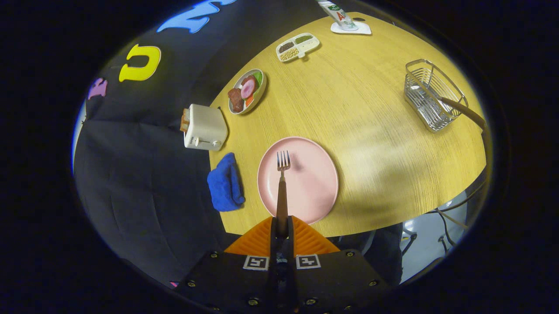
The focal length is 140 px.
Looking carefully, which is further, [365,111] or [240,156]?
[240,156]

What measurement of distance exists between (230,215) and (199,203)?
0.356 m

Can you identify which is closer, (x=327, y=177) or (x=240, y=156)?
(x=327, y=177)

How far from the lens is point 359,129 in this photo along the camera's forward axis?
224mm

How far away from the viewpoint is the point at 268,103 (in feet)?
1.287

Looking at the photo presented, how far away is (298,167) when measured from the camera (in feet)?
0.977

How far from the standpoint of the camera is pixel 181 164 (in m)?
0.752

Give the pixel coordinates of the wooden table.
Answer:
(371, 113)

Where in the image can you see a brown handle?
(463, 109)

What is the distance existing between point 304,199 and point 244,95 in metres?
0.424

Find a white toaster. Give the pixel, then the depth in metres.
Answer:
[204,127], 0.452 metres

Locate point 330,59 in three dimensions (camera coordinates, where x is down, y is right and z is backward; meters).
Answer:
(-0.307, 0.123, -0.258)

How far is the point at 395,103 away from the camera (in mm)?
173

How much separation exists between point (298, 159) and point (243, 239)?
22.6 centimetres

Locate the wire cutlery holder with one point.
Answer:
(430, 96)

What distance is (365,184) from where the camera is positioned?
0.686ft

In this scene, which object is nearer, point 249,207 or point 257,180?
point 257,180

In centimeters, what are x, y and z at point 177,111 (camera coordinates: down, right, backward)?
(-39.8, -71.5, -72.1)

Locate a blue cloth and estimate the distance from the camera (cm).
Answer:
[225, 183], 40.0 cm

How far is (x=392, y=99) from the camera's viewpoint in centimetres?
17.7

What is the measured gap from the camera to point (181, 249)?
0.461 m

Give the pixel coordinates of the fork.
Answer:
(282,183)

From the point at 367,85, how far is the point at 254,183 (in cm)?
39.7
